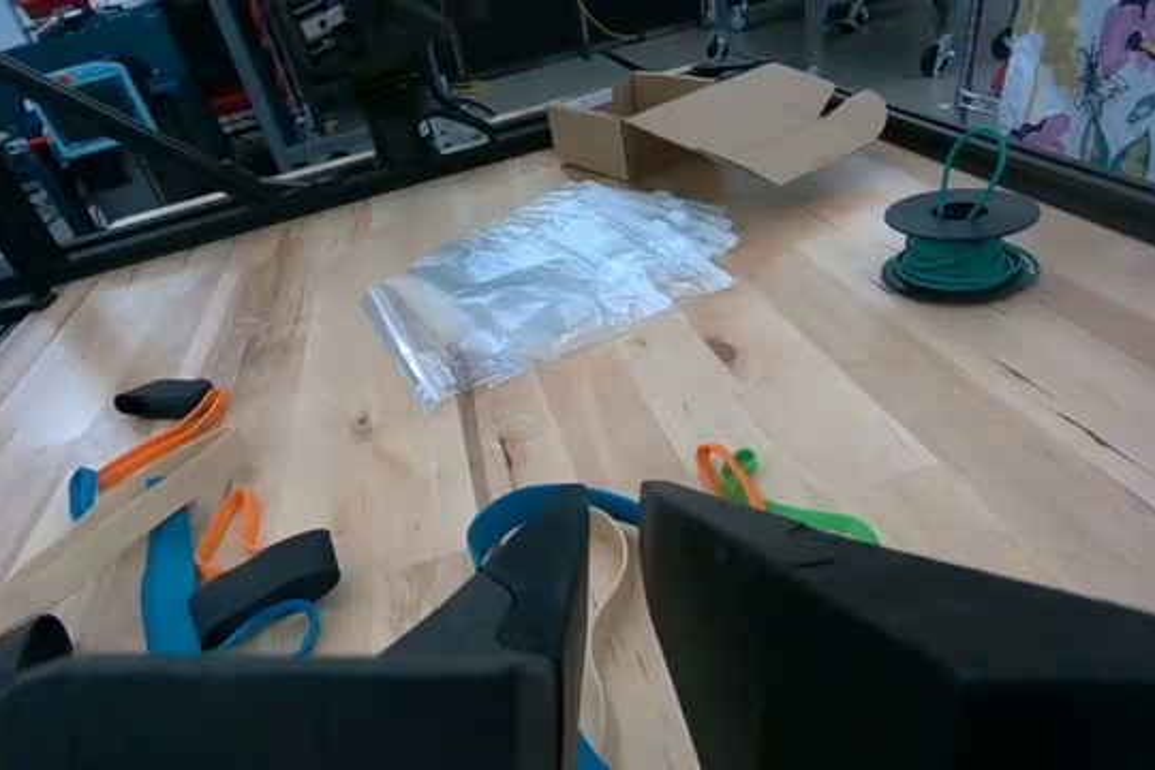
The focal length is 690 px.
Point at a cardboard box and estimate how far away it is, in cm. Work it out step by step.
Location: (745, 118)
Opposite edges: (550, 124), (884, 124)
Apparent size = 884 - 550 = 334 px
True size ≈ 26.2 cm
Depth = focal length · true size / apparent size = 690 · 26.2 / 334 = 54.1 cm
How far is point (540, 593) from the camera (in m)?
0.068
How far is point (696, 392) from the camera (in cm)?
32.3
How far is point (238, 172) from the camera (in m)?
0.645
